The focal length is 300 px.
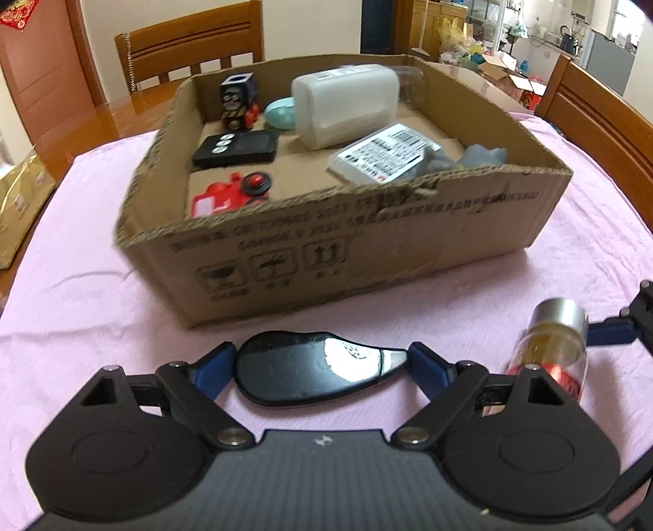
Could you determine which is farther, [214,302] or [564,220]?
[564,220]

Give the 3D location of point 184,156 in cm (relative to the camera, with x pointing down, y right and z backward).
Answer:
(-9.2, -10.9, -20.7)

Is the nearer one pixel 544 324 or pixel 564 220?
pixel 544 324

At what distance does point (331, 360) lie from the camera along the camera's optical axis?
139 mm

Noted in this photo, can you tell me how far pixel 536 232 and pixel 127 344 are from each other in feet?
0.915

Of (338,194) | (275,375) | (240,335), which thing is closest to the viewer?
(338,194)

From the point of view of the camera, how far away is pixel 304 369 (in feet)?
0.448

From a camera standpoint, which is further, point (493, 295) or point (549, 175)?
point (493, 295)

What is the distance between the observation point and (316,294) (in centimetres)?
16.4

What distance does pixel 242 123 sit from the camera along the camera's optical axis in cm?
25.7

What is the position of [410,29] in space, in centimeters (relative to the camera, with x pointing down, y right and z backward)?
(-283.8, 101.4, -256.3)

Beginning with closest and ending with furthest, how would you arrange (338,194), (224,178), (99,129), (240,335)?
(338,194) → (240,335) → (224,178) → (99,129)

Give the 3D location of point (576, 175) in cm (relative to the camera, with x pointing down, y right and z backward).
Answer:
(-12.2, 31.1, -26.1)

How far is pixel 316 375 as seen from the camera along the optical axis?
13.5 centimetres

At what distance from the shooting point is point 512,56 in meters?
2.749

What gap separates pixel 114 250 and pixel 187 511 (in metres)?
0.220

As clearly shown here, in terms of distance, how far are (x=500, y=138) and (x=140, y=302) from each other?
0.286 meters

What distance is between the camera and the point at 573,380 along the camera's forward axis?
3.87 inches

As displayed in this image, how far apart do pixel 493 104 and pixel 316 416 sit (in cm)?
25.1

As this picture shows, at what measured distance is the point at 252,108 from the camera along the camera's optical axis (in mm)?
263

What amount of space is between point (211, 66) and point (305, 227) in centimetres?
77.3

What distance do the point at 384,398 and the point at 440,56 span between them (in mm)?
3994

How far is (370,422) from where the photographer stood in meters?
0.134
